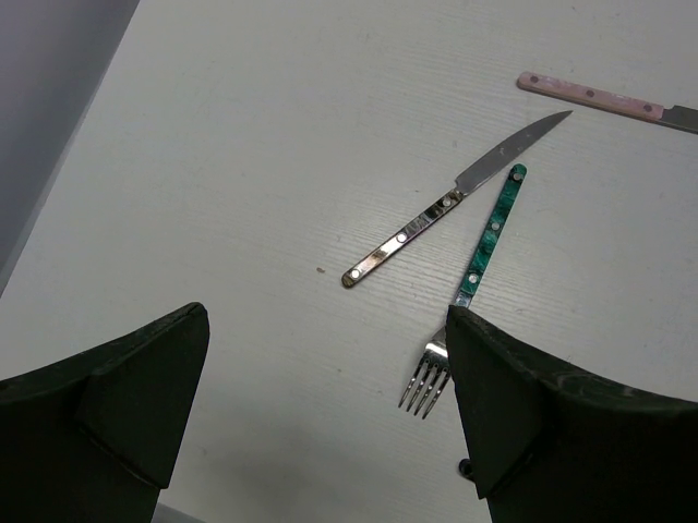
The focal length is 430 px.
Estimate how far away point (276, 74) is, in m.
0.38
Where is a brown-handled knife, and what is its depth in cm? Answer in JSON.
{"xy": [680, 117], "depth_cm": 34.0}
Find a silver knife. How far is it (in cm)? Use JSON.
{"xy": [503, 155], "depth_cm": 34.7}
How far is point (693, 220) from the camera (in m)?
0.33
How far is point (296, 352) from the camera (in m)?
0.33
